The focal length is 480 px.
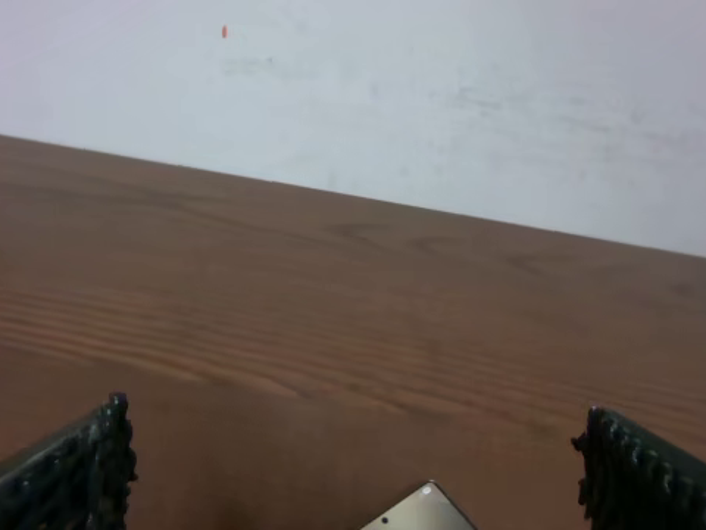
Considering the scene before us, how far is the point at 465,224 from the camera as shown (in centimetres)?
60.8

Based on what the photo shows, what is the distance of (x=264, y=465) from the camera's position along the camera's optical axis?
0.276 meters

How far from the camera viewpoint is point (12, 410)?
0.284 meters

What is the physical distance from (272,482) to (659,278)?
52.2 cm

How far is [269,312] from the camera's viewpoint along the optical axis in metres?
0.396

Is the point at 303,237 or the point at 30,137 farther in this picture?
the point at 30,137

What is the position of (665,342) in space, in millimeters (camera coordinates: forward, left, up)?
(446, -301, -74)

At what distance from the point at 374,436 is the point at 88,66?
1.767 feet

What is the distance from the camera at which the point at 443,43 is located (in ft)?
1.732

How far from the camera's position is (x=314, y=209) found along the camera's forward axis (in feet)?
1.880

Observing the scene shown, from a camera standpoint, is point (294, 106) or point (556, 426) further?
point (294, 106)

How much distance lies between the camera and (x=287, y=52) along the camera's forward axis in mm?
543

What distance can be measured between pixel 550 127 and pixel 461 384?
367 mm

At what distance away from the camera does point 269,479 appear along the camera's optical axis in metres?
0.269

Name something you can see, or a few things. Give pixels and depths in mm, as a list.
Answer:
- pale wall [486,102]: 556 mm

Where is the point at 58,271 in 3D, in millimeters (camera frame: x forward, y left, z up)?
(401, 243, -5)

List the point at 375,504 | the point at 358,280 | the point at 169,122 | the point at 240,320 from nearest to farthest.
the point at 375,504 → the point at 240,320 → the point at 358,280 → the point at 169,122

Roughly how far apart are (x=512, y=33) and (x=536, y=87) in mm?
67
